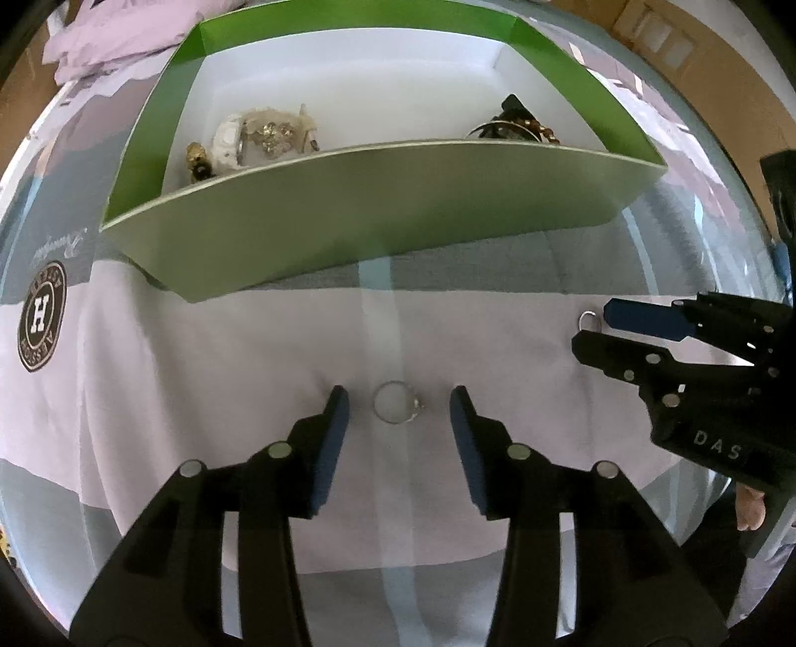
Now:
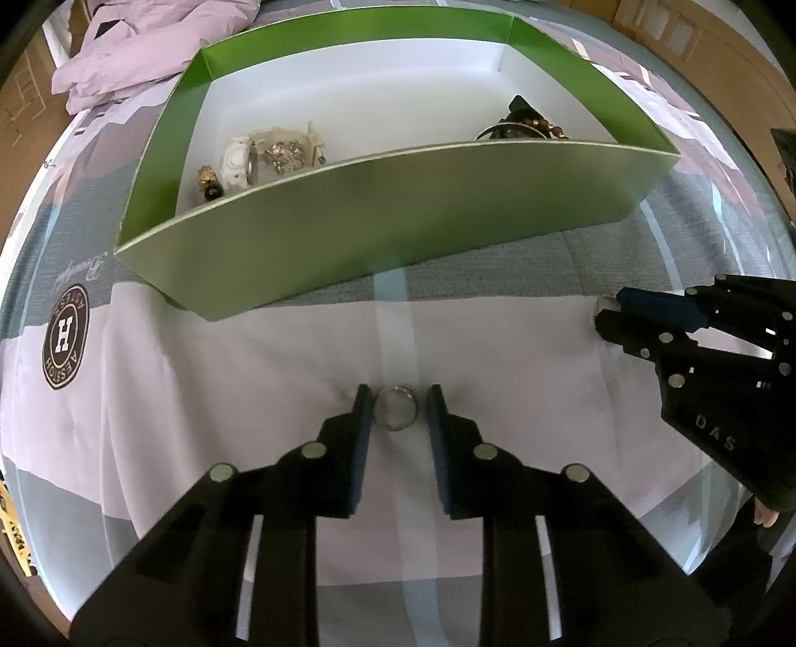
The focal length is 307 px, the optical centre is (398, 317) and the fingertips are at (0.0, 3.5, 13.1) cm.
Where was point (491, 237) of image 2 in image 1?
[477, 232]
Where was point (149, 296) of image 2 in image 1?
[130, 275]
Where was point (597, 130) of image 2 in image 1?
[587, 136]
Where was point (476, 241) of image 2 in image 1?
[462, 235]
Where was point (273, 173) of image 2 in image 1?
[262, 154]
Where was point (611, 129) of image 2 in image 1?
[601, 136]
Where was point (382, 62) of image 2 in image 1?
[379, 50]
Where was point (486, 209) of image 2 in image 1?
[474, 205]
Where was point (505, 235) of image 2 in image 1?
[491, 231]
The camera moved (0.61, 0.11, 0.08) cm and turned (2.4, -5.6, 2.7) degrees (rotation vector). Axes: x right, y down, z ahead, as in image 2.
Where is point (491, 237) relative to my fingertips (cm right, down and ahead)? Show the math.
In image 1: (477, 232)
Lens distortion: too large to triangulate
Depth ≈ 14.1 cm
Right of the camera ≈ 4.5 cm
Down from the camera ≈ -3.9 cm
From the fingertips = (right, down, depth) − fingertips = (4.5, -3.9, 14.1) − (0.0, 3.5, 13.1) = (4.5, -7.4, 1.0) cm
Between the fingers? no
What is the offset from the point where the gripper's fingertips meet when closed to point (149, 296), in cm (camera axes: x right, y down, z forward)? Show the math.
In image 1: (130, 275)
Lens distortion: too large to triangulate
Depth ≈ 11.3 cm
Right of the camera ≈ -12.2 cm
Down from the camera ≈ -1.0 cm
From the fingertips = (right, down, depth) − fingertips = (-12.2, -1.0, 11.3) − (0.0, 3.5, 13.1) = (-12.2, -4.5, -1.8) cm
Between the fingers? no
